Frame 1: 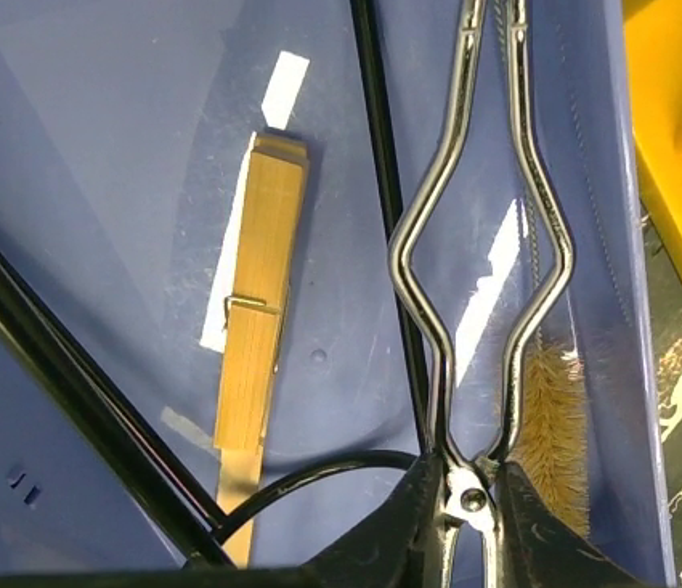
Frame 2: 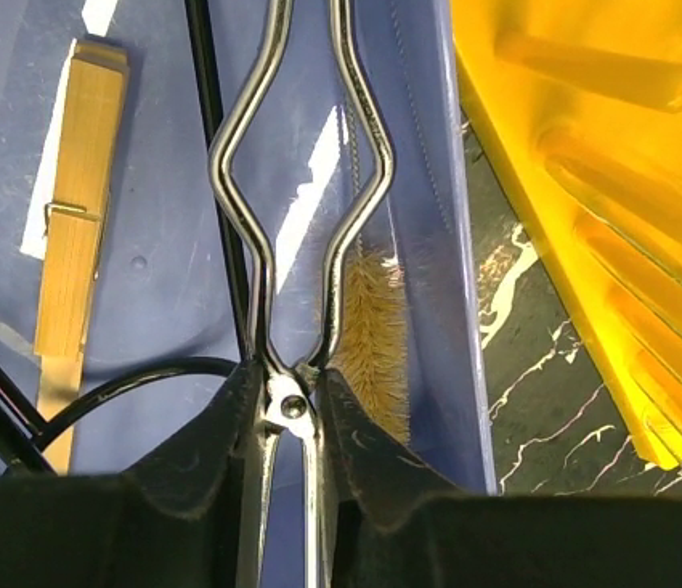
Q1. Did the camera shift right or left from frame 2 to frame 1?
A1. left

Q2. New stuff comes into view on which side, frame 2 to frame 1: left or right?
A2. left

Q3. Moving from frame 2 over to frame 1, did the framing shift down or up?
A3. up

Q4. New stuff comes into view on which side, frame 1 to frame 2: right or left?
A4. right

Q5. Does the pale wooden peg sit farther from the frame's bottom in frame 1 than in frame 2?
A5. no

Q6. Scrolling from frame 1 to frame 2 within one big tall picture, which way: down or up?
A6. down

